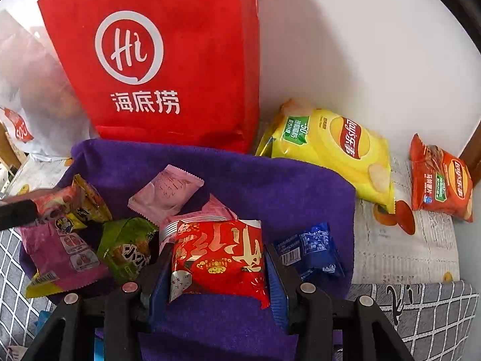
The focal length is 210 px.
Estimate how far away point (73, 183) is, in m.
0.168
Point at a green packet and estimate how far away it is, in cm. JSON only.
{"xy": [125, 249], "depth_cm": 14.7}
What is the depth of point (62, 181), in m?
0.219
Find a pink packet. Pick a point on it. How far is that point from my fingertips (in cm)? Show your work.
Where the fingertips would meet: pixel (220, 252), depth ≈ 12.9 cm
Pink packet: pixel (165, 192), depth ≈ 20.7 cm
Ahead = object depth - fingertip depth = 20.7 - 12.9 = 7.8 cm
Right of the fingertips ≈ -5.6 cm
Down from the fingertips ≈ -3.9 cm
Total distance = √(ahead² + right² + down²) = √(7.8² + (-5.6)² + (-3.9)²) = 10.4 cm
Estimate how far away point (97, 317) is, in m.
0.061
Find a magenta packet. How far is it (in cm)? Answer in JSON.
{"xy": [59, 256], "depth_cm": 14.2}
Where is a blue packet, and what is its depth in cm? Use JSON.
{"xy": [312, 252], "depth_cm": 14.8}
